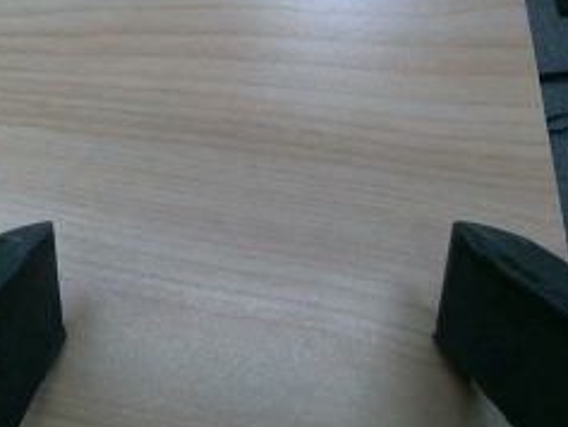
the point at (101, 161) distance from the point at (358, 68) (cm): 7.2
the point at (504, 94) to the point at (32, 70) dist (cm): 12.4
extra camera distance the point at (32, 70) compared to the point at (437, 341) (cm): 2.3
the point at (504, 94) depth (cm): 14.5
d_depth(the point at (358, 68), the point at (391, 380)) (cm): 4.1
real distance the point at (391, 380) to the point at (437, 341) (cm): 1.3
